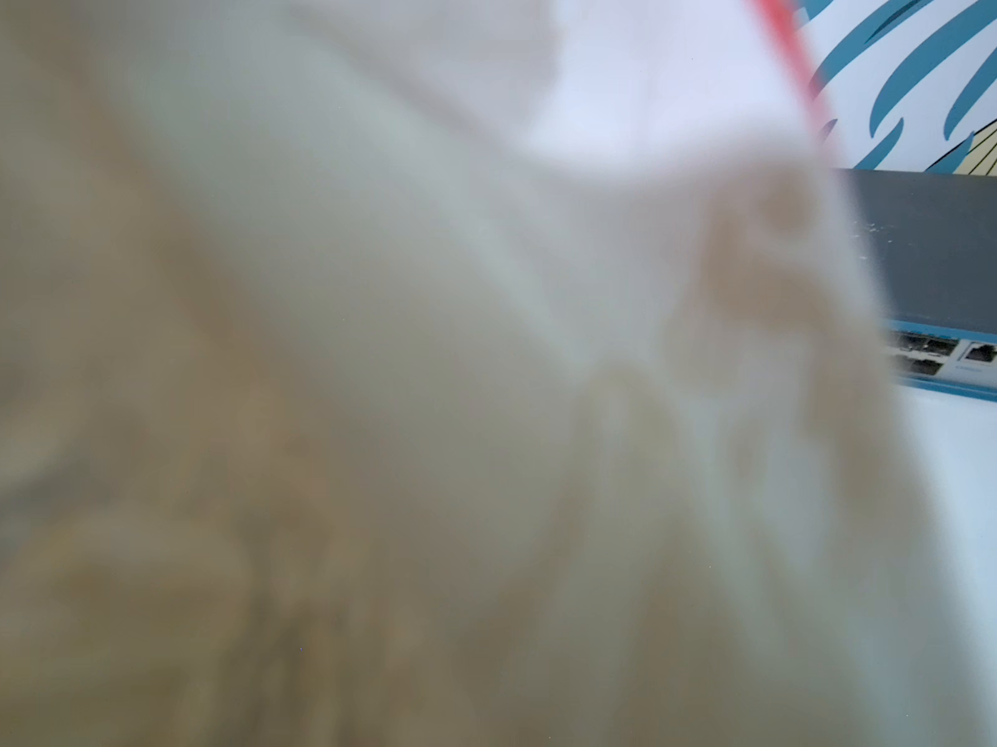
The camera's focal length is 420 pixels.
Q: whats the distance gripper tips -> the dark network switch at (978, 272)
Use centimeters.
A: 40.0 cm
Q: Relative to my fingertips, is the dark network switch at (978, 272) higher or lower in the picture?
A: higher
